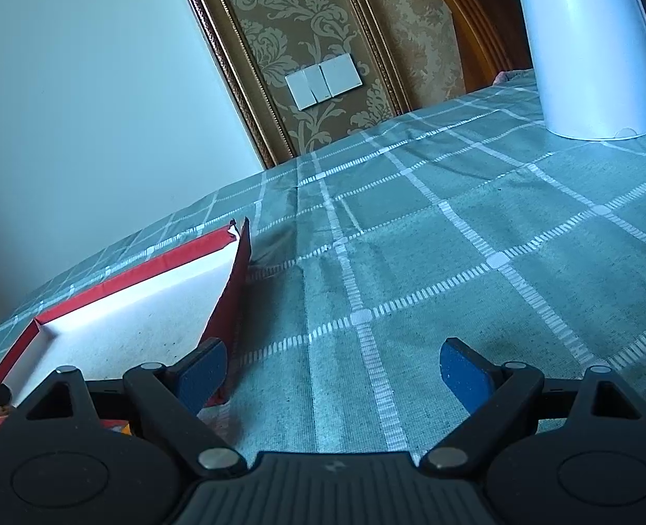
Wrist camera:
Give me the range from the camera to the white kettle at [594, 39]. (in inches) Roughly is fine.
10 in

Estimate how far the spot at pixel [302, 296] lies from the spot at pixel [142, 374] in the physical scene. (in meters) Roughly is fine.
0.19 m

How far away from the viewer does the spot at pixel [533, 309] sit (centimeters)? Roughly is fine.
17 cm

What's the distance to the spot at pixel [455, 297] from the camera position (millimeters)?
208 mm

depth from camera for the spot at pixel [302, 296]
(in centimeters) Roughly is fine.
27 cm

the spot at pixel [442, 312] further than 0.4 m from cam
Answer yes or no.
no

